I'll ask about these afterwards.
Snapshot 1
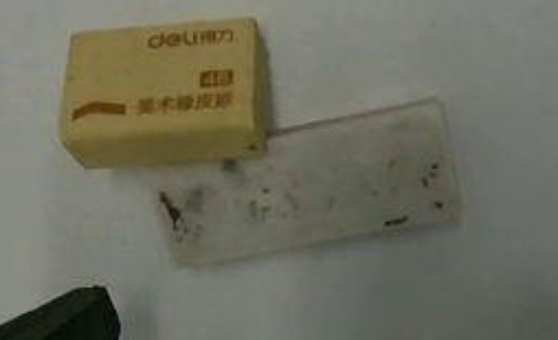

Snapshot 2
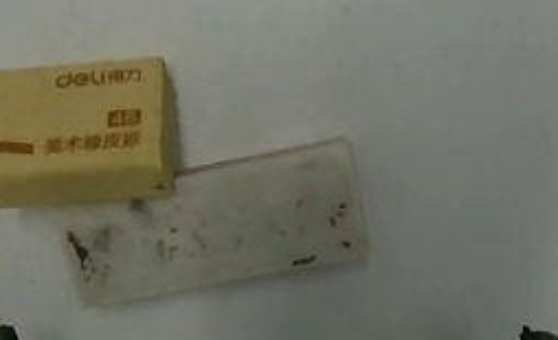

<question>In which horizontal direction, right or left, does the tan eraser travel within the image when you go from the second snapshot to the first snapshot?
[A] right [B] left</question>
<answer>[A]</answer>
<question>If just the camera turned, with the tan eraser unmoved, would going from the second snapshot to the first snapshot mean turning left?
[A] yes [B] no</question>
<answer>[A]</answer>
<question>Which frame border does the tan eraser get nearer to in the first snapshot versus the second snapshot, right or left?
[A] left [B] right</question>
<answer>[B]</answer>
